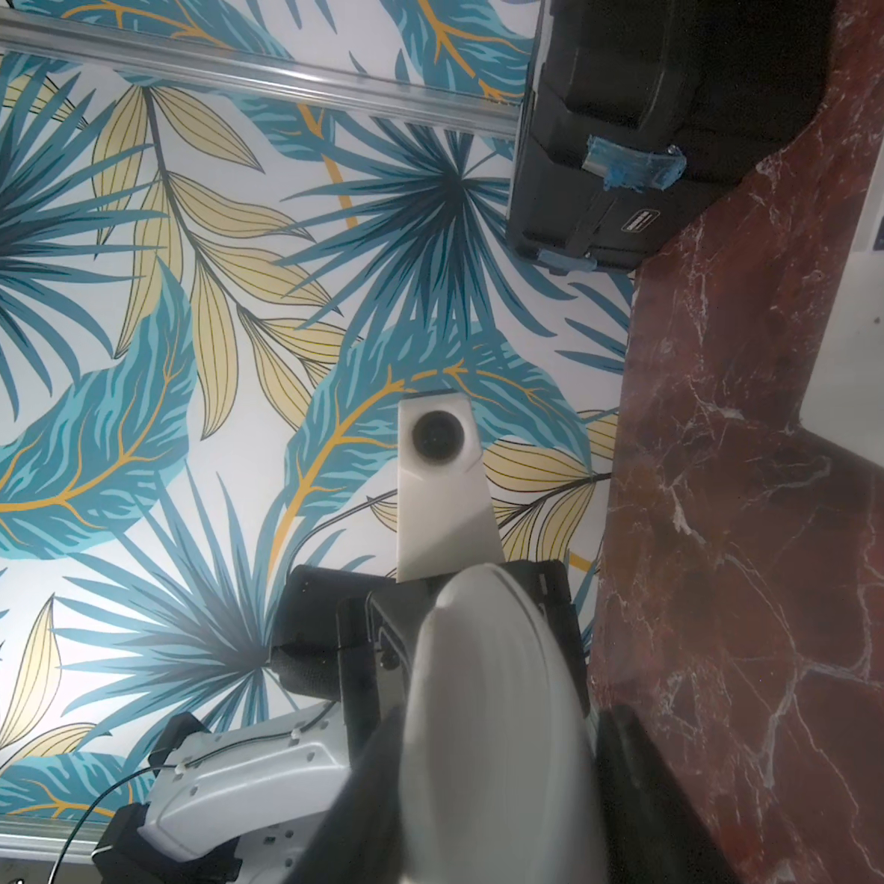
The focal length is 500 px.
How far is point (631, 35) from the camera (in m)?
0.309
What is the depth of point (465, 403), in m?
0.214
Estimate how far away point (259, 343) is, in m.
0.711
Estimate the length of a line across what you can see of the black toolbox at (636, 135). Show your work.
Actual size ≈ 20.8 cm
Opposite edges: (519, 135), (796, 135)
Size in pixels = 796 - 519 = 277 px
